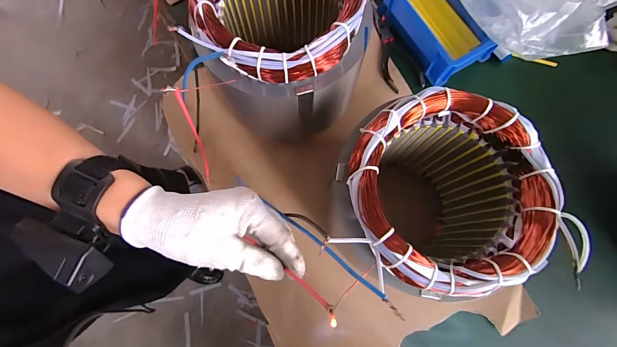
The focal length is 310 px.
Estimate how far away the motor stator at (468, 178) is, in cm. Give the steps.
Opposite edges: (337, 241), (590, 241)
True span: about 23.1 cm
Span in the image = 590 - 337 = 253 px
Depth = focal length * true span / span in the image = 310 * 23.1 / 253 = 28.3 cm
